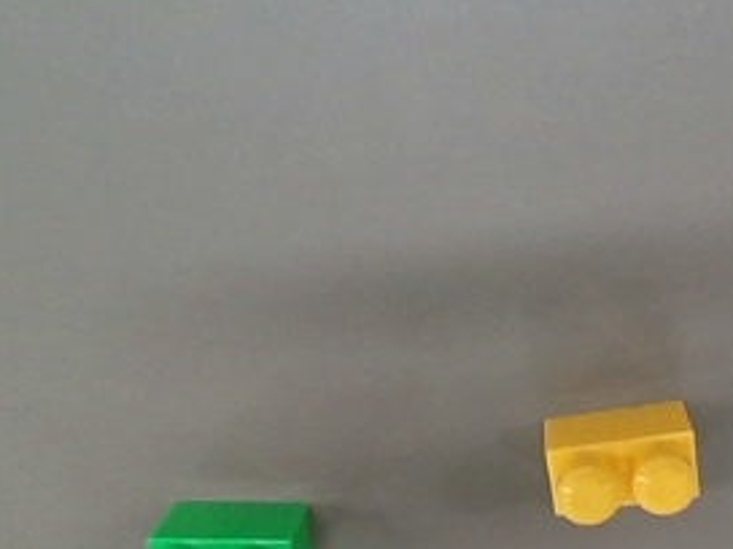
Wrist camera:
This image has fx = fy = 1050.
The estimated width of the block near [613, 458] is 6 cm.
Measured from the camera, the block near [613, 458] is 44 cm away.
